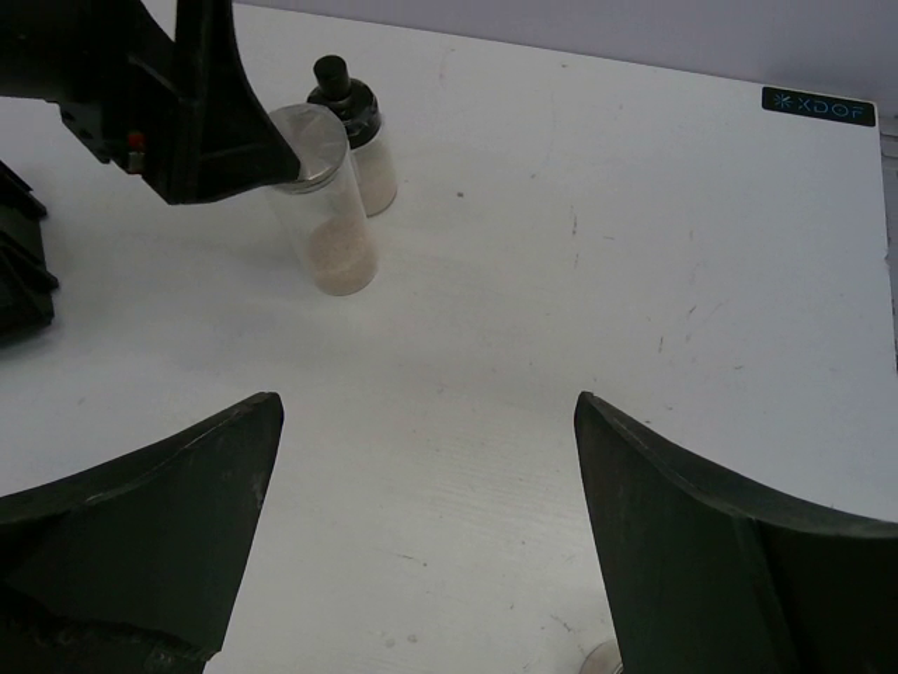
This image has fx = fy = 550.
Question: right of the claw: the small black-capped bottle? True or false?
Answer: false

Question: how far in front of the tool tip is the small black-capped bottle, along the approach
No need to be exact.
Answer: Roughly 33 cm ahead of the tips.

